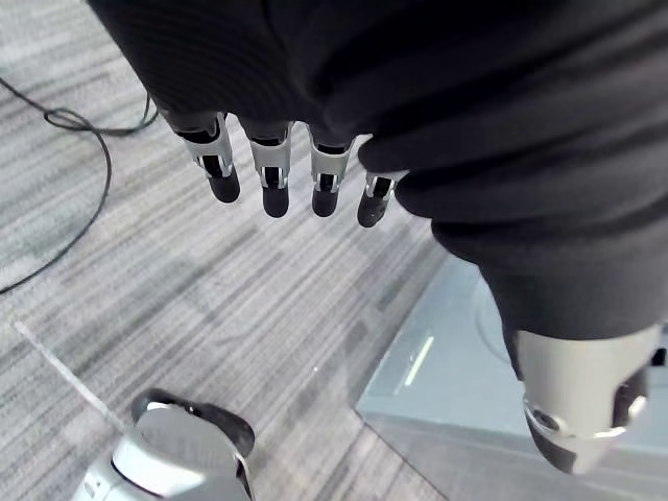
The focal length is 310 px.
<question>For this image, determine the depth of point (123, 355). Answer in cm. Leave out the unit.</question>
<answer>46.9</answer>
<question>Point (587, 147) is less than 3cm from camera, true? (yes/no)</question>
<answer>No.</answer>
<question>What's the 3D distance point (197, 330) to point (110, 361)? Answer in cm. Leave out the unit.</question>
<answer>12.1</answer>
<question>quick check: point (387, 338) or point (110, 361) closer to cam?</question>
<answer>point (110, 361)</answer>
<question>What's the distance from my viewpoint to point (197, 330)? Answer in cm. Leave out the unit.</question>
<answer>51.0</answer>
